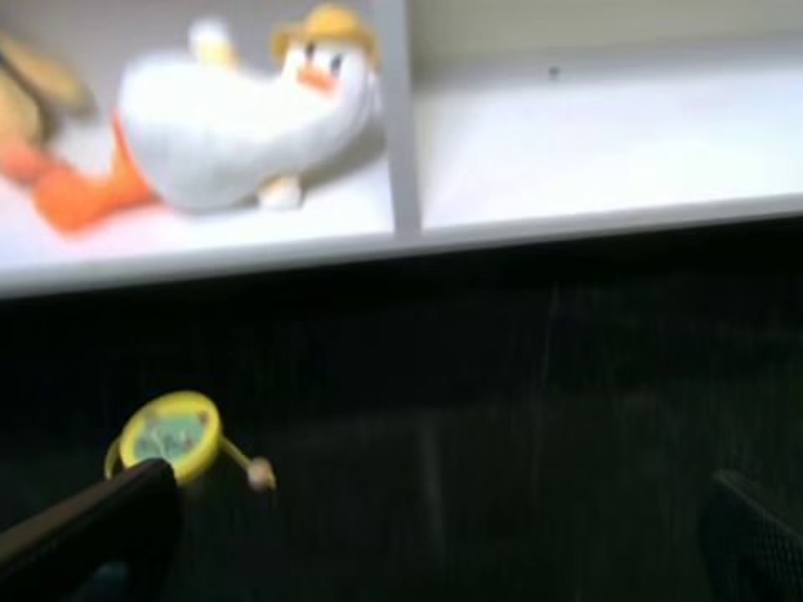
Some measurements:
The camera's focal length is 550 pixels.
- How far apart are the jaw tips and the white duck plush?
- around 0.199 metres
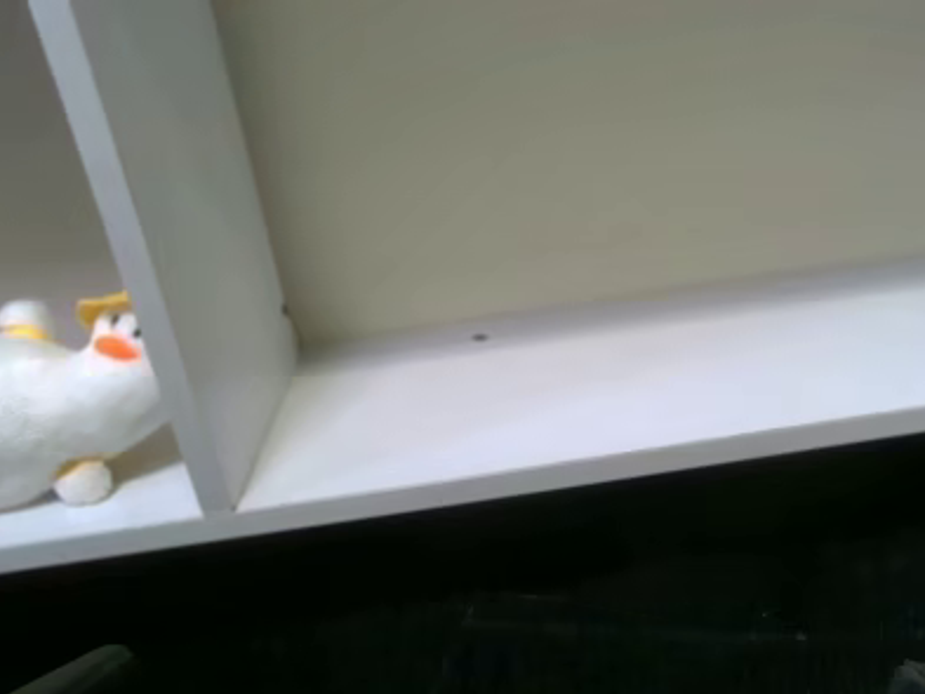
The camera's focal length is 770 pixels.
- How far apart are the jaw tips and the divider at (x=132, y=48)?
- around 0.266 metres
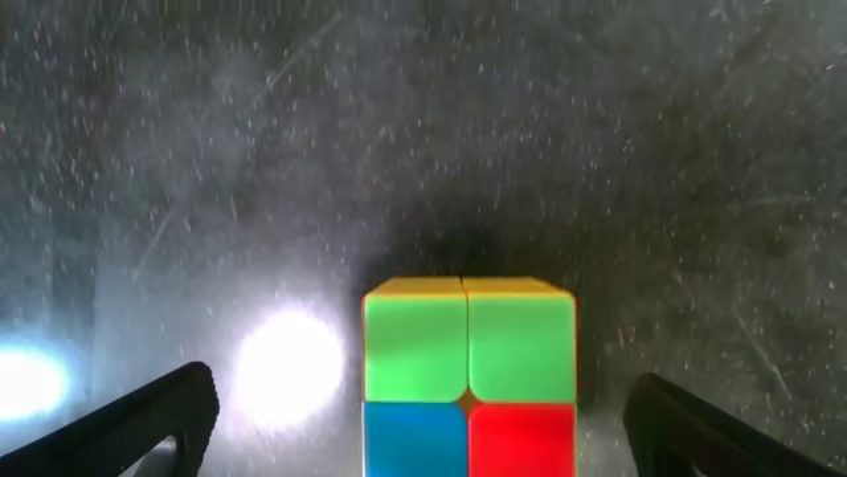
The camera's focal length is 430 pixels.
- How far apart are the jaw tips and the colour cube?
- around 0.013 metres
